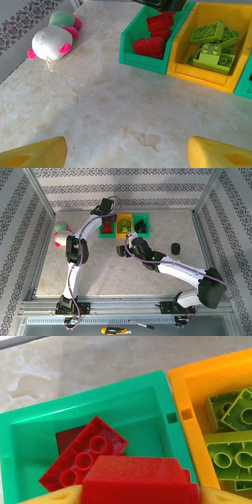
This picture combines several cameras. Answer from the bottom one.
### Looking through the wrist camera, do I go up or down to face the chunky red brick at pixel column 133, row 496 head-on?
up

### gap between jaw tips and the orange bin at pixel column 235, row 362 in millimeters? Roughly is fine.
114 mm

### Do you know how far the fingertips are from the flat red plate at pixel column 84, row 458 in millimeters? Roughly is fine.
84 mm

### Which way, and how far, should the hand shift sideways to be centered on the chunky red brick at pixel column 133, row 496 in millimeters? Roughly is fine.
3 mm to the left

